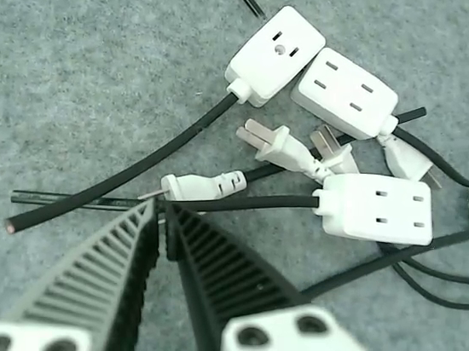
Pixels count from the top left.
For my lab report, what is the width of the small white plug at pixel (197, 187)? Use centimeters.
About 1.1 cm.
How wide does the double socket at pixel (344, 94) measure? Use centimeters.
About 3.3 cm.
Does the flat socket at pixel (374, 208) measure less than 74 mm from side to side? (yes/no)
Yes.
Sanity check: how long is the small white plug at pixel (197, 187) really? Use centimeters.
About 4.1 cm.
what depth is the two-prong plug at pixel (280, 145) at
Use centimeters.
About 18.0 cm.
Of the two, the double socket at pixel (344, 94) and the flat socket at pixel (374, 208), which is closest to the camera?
The flat socket.
